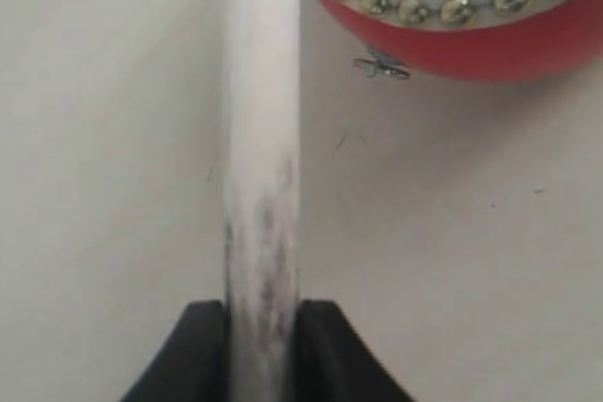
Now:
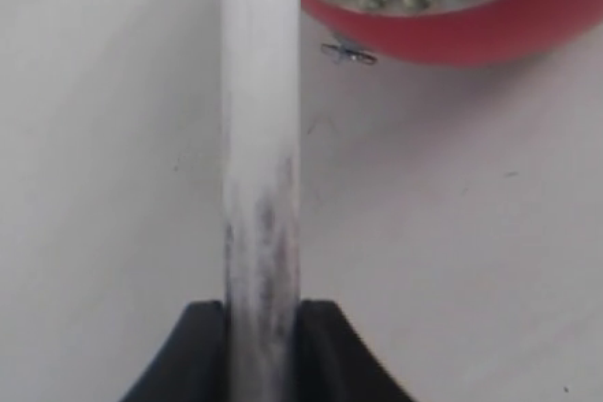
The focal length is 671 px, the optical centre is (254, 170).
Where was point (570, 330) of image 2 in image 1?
[597, 346]
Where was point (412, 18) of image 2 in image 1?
[450, 33]
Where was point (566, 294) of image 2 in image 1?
[594, 311]
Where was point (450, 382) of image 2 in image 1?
[476, 395]
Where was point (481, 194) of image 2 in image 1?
[510, 210]
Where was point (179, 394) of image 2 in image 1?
on the gripper
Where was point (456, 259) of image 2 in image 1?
[483, 273]
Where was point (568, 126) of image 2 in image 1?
[597, 145]
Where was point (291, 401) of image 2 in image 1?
on the gripper
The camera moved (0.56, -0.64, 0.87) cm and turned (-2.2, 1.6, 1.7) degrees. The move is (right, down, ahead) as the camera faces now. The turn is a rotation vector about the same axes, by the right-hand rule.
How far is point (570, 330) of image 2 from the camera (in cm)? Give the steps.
In image 1: (597, 346)
Lens distortion: small
With the camera's turn undone = (597, 346) rotated by (2.2, -1.6, -1.7) degrees = (575, 307)
Disparity in y = 307 − 330 = -23 px
Pixels from centre = 307 − 170 = 137 px
Depth = (focal length × move down − pixels from centre × move ahead) / disparity = (671 × (-0.64) − 137 × 0.87) / (-23) = (-429.44 − 119.19) / (-23) = -548.63 / (-23) = 23.9 cm
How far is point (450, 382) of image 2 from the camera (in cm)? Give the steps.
In image 1: (476, 395)
Lens distortion: small
With the camera's turn undone = (476, 395) rotated by (2.2, -1.6, -1.7) degrees = (459, 359)
Disparity in y = 359 − 382 = -23 px
Pixels from centre = 359 − 170 = 189 px
Depth = (focal length × move down − pixels from centre × move ahead) / disparity = (671 × (-0.64) − 189 × 0.87) / (-23) = (-429.44 − 164.43) / (-23) = -593.87 / (-23) = 25.8 cm
